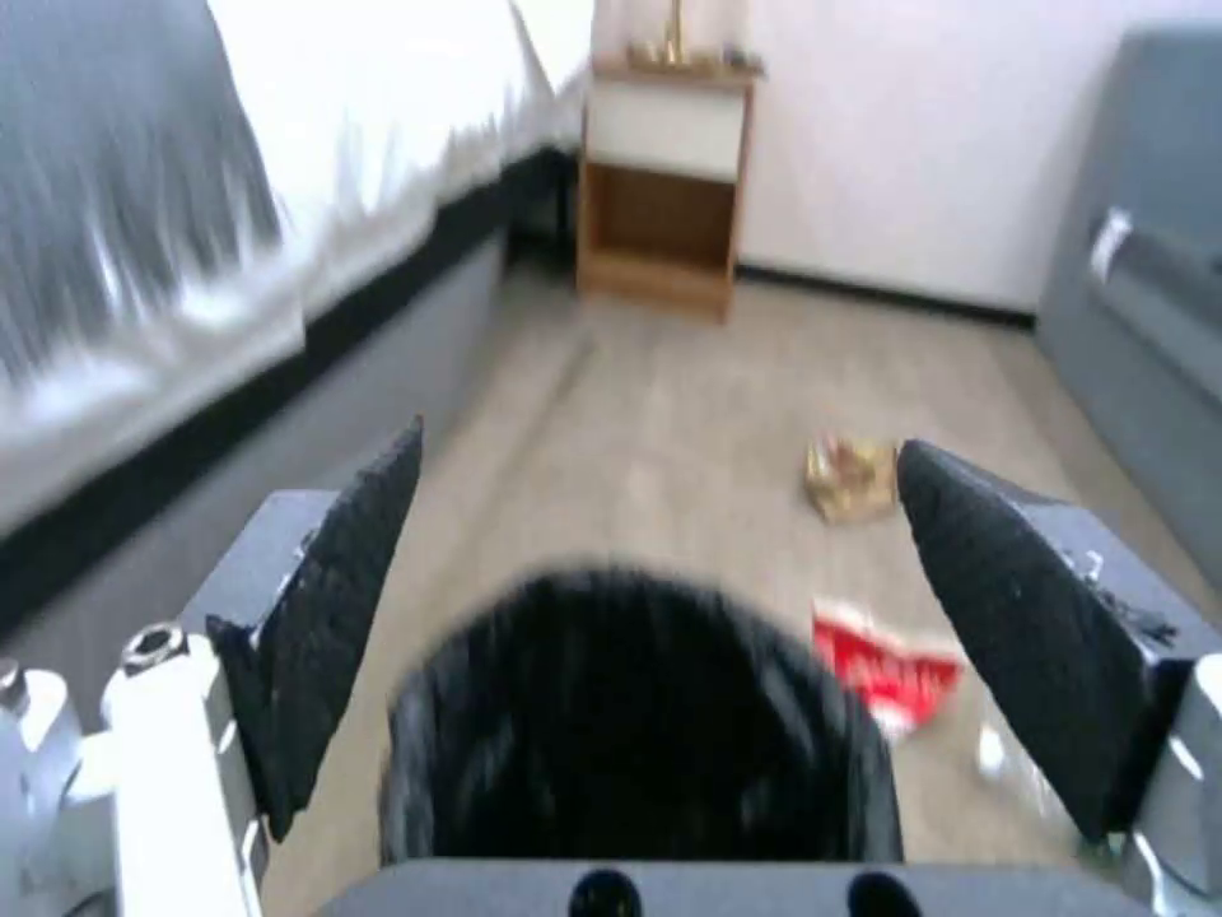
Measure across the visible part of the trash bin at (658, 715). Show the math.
Physical span ≈ 26.2 cm
Edges: (390, 717), (866, 714)
Span in pixels = √((866 − 390)² + (717 − 714)²) = 476 px
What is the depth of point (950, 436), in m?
1.235
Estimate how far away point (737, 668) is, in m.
0.406
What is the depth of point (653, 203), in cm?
180.9
